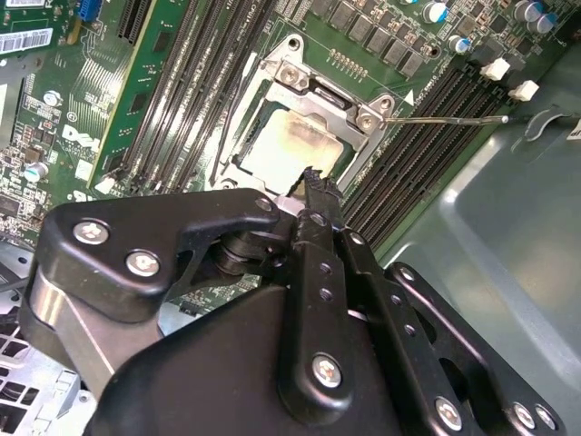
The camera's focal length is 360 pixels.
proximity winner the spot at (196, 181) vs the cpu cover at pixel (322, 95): The cpu cover at pixel (322, 95).
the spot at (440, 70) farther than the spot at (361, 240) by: 1.8 inches.
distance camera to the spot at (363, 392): 2.7 inches.
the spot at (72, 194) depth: 8.3 inches.
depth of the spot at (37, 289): 2.7 inches.
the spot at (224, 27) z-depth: 6.5 inches.
